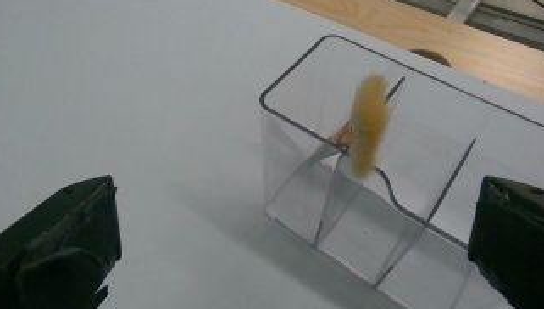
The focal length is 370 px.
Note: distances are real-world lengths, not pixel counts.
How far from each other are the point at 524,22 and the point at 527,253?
1778 millimetres

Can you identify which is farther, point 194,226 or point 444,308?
point 194,226

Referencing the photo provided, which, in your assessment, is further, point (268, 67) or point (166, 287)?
point (268, 67)

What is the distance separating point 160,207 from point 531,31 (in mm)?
1697

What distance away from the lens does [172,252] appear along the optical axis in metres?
0.224

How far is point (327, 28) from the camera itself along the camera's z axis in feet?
1.181

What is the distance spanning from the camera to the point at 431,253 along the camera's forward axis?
153 millimetres

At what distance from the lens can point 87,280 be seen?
0.071 m

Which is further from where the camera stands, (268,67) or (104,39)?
(104,39)

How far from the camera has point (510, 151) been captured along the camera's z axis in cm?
16.7

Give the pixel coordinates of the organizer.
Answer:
(441, 180)

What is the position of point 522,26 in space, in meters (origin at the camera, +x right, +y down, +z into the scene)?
(0.970, -0.494, 1.479)

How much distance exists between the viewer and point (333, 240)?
208mm

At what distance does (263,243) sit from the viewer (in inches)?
9.01

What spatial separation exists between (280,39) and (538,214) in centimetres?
30.2

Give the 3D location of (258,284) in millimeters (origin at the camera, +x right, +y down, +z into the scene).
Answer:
(-8, 76, 213)

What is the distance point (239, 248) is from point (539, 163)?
160 millimetres

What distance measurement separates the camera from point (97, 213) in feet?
0.256
